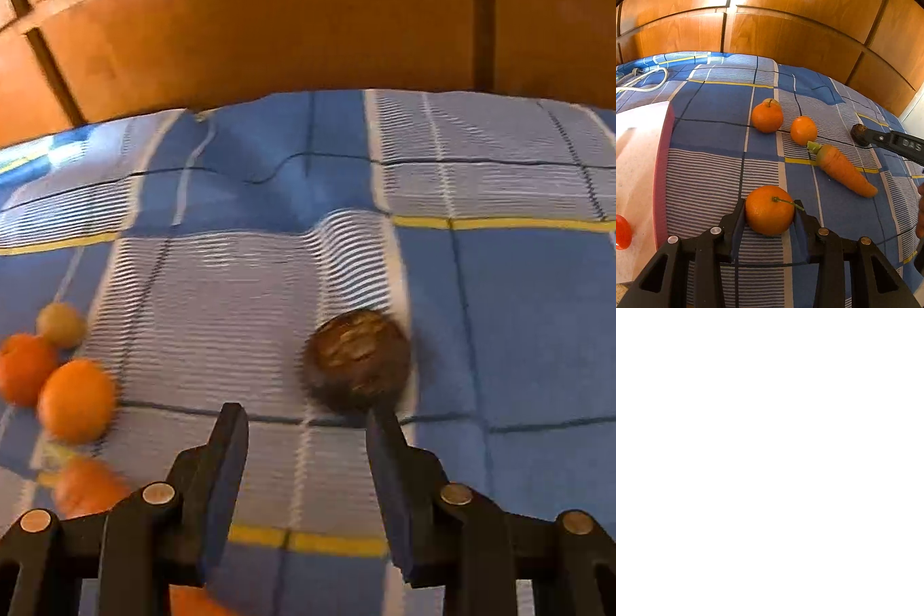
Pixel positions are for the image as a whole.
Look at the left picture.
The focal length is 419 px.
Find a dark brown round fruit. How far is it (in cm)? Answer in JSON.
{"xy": [358, 370], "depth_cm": 14.9}
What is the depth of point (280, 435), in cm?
16.0
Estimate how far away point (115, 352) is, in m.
0.20
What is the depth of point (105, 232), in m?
0.26
